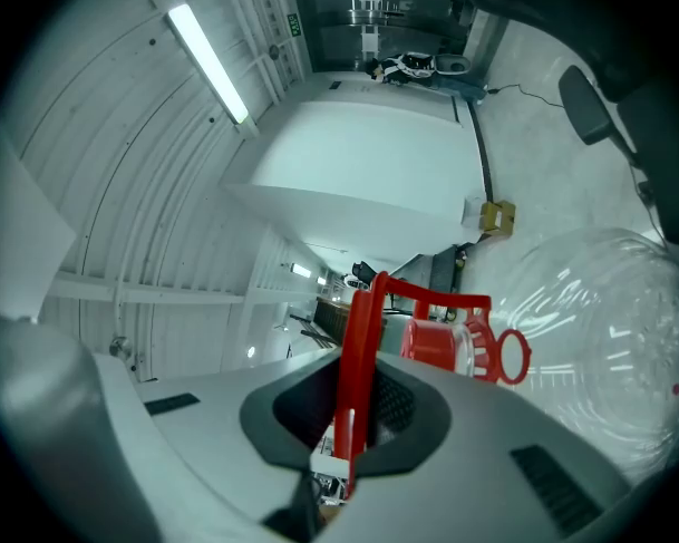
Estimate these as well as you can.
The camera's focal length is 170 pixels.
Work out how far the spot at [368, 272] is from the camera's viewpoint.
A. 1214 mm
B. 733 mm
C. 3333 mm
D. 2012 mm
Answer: C
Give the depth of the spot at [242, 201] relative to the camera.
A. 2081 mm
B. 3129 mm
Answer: A
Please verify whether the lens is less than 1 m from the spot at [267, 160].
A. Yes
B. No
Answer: B
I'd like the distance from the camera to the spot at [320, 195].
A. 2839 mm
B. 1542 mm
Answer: B
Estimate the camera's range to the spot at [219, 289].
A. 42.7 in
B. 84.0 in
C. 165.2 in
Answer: B
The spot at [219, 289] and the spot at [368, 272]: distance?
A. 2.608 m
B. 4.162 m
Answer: A
